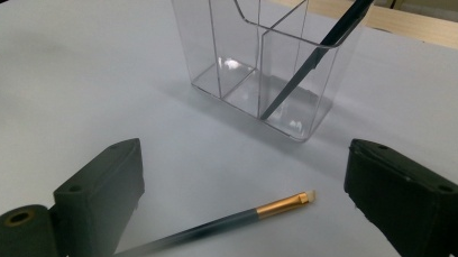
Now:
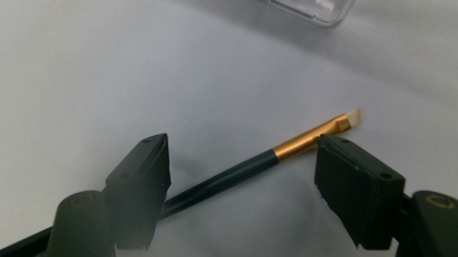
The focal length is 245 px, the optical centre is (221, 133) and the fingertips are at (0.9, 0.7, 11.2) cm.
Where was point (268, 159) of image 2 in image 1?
[249, 215]
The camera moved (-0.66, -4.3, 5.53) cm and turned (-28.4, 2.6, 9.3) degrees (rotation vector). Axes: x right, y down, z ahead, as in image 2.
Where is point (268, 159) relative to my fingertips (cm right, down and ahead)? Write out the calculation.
Same point in image 1: (249, 215)
Lens distortion: small
Corrected for the turn = (249, 215) rotated by (28.4, -2.6, -9.3) degrees = (239, 86)
Disparity in y = 86 - 159 = -73 px
Pixels from centre = 86 - 133 = -47 px
Depth = (focal length · move down - pixels from centre · move ahead) / disparity = (245 · (-4.3) - (-47) · 5.53) / (-73) = (-1053.5 - (-259.91)) / (-73) = -793.59 / (-73) = 10.9 cm
Right of the camera = (x - centre x) · depth / focal length = (268 - 221) · 10.9 / 245 = 2.1 cm
Down from the camera = (y - centre y) · depth / focal length = (159 - 133) · 10.9 / 245 = 1.2 cm
Offset = (right, down, depth) - fingertips = (2.1, 1.2, 10.9) - (0.9, 0.7, 11.2) = (1.2, 0.5, -0.3) cm
Would the fingertips close on that exact spot? yes
